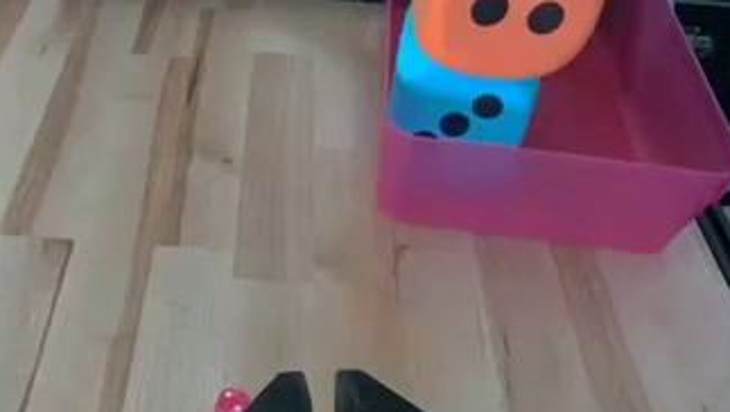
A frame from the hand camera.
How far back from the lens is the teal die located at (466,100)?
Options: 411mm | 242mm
411mm
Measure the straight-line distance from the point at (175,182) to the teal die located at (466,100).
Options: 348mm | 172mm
172mm
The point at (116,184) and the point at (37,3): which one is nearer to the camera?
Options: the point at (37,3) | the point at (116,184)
the point at (116,184)
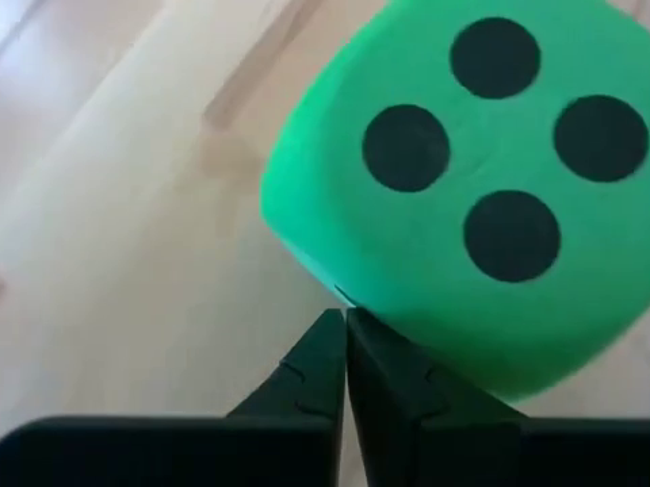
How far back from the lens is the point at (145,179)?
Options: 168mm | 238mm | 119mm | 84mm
168mm
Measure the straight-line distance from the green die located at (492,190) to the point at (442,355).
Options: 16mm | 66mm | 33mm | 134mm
33mm
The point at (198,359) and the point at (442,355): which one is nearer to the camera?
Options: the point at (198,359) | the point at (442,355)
the point at (442,355)
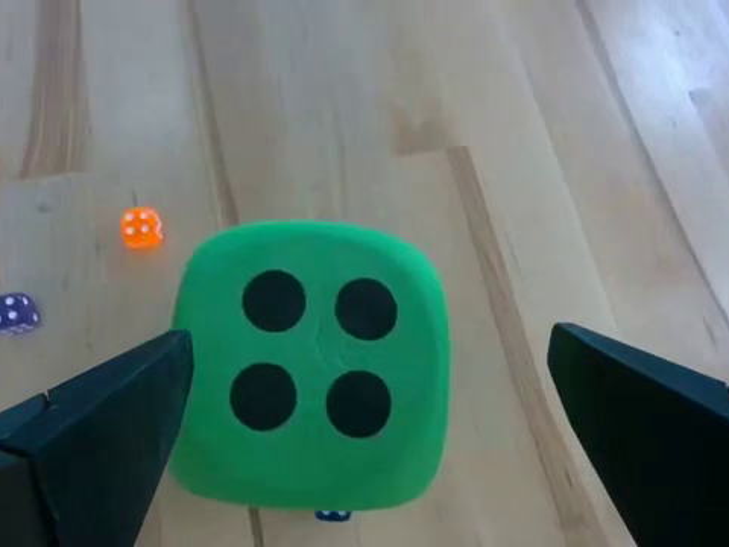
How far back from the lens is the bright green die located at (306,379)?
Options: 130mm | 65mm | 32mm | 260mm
130mm
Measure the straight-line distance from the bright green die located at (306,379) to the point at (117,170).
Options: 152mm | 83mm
152mm
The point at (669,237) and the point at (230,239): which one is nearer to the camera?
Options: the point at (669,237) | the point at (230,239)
the point at (230,239)
